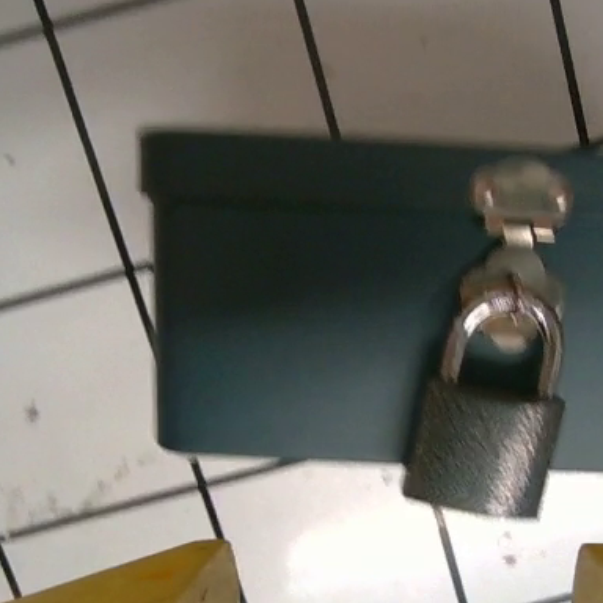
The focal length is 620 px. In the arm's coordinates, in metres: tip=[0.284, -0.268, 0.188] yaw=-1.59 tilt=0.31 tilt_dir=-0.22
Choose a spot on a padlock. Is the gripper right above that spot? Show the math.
Padlock: pixel (482, 445)
Where the gripper would land: (388, 452)
Error right in the picture ~ 0.020 m
Error up in the picture ~ 0.004 m
Picture right, in the arm's axes = (cos(yaw), sin(yaw)) = (cos(-1.59), sin(-1.59)) = (-0.019, -1.000)
Picture up, in the arm's axes = (-sin(yaw), cos(yaw)) = (1.000, -0.019)
Move = error right * picture right + error up * picture up = 0.020 * (-0.019, -1.000) + 0.004 * (1.000, -0.019) = (0.004, -0.020) m
Goal = tip + move = (0.284, -0.268) + (0.004, -0.020) = (0.288, -0.288) m
Distance to move = sqrt(0.004**2 + (-0.020)**2) = 0.02040 m
Lined up (within 0.02 m)? 0.02040 >= 0.02, so no
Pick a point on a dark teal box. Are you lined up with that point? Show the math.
Dark teal box: pixel (289, 327)
Where the gripper would land: (388, 452)
Error right in the picture ~ -0.023 m
Error up in the picture ~ 0.031 m
Picture right, in the arm's axes = (cos(yaw), sin(yaw)) = (cos(-1.59), sin(-1.59)) = (-0.019, -1.000)
Picture up, in the arm's axes = (-sin(yaw), cos(yaw)) = (1.000, -0.019)
Move = error right * picture right + error up * picture up = -0.023 * (-0.019, -1.000) + 0.031 * (1.000, -0.019) = (0.031, 0.022) m
Goal = tip + move = (0.284, -0.268) + (0.031, 0.022) = (0.315, -0.246) m
Distance to move = sqrt(0.031**2 + 0.022**2) = 0.038 m
Lined up (within 0.02 m)? 0.038 >= 0.02, so no
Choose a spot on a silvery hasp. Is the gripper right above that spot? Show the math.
Silvery hasp: pixel (522, 219)
Where the gripper would land: (388, 452)
Error right in the picture ~ 0.029 m
Error up in the picture ~ 0.055 m
Picture right, in the arm's axes = (cos(yaw), sin(yaw)) = (cos(-1.59), sin(-1.59)) = (-0.019, -1.000)
Picture up, in the arm's axes = (-sin(yaw), cos(yaw)) = (1.000, -0.019)
Move = error right * picture right + error up * picture up = 0.029 * (-0.019, -1.000) + 0.055 * (1.000, -0.019) = (0.054, -0.030) m
Goal = tip + move = (0.284, -0.268) + (0.054, -0.030) = (0.338, -0.298) m
Distance to move = sqrt(0.054**2 + (-0.030)**2) = 0.062 m
Lined up (within 0.02 m)? 0.062 >= 0.02, so no
